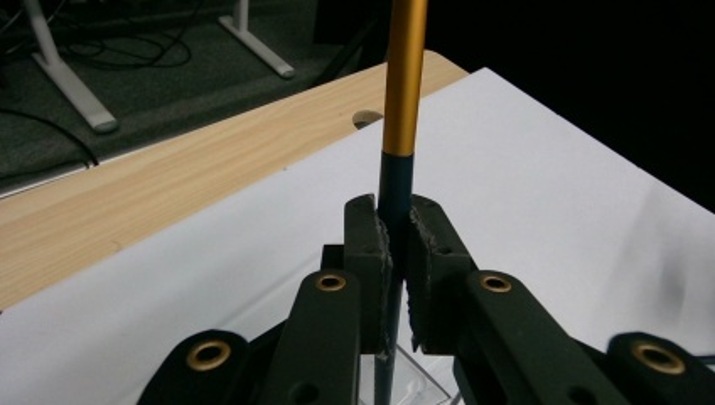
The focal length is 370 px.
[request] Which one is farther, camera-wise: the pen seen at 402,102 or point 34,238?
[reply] Point 34,238 is further.
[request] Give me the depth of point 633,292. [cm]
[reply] 33 cm from the camera.
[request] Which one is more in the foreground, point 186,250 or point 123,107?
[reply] Going with point 186,250.
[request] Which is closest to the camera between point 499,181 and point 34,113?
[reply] It looks like point 499,181 is nearer.
